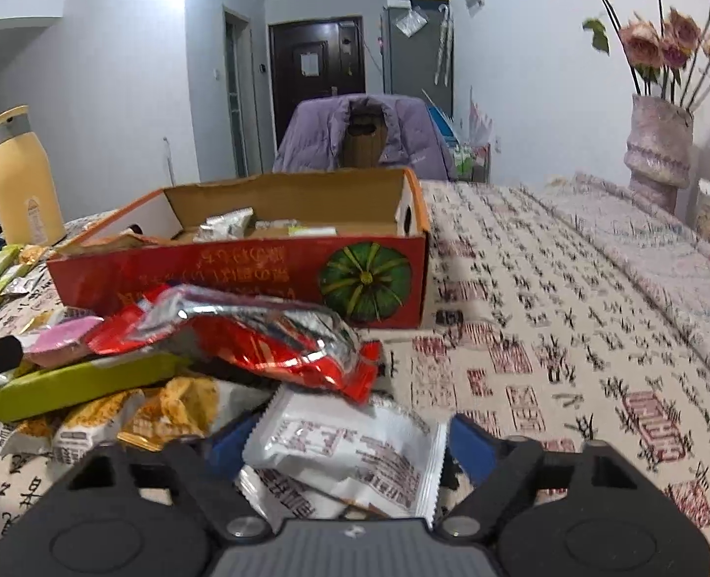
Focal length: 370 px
**dist pixel (575, 280) to pixel (429, 152) in millimeters? Number only.**
923

**Which of these two is further from the camera: pixel (189, 153), pixel (281, 60)?**
pixel (281, 60)

**Is pixel (575, 280) less than 200 millimeters out from the lens? Return a boolean.**
false

**Estimate the camera's range to pixel (438, 451). Give it in millimeters. Number only.**
150

**Which is the more distant of pixel (429, 152) and pixel (304, 429)?**
pixel (429, 152)

**how far away is pixel (375, 385) from the camera in this shot
Give it in millimeters. Number only.**
204

**Estimate the true distance between pixel (189, 153) and pixel (304, 429). Give it in millimeters. Number only.**
2880

